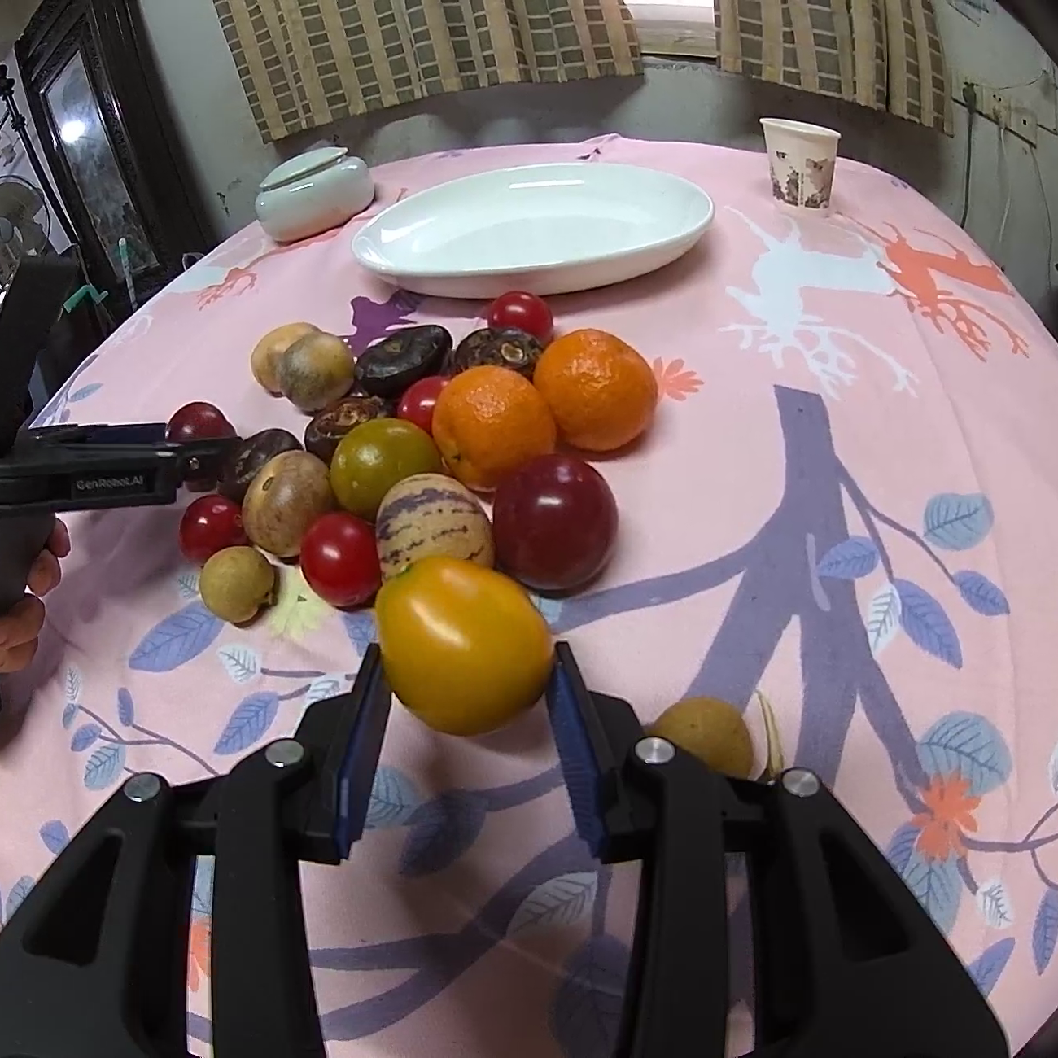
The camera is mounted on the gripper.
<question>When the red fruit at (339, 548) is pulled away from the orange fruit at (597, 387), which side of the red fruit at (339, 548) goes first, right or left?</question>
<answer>Left</answer>
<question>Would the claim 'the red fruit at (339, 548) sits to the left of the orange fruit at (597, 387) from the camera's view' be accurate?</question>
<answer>Yes</answer>
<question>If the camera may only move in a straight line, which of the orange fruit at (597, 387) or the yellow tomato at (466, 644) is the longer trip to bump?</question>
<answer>The orange fruit</answer>
